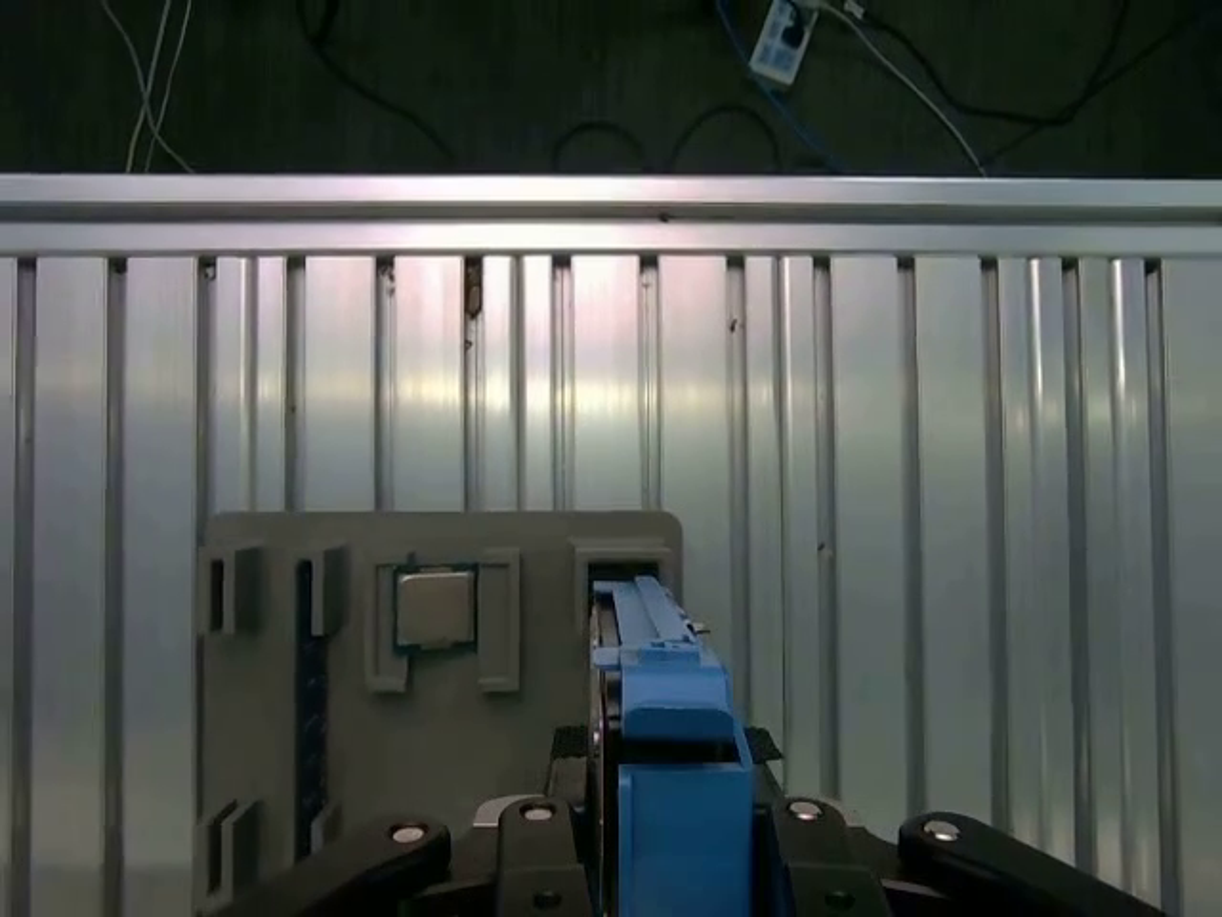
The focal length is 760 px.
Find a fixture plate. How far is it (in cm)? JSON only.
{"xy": [270, 767], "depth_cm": 32.5}
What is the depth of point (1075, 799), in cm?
34.8
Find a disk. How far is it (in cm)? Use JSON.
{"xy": [659, 734], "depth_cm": 12.2}
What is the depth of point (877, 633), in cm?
34.4
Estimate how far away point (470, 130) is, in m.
1.172
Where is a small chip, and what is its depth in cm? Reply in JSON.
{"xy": [436, 608], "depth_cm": 32.1}
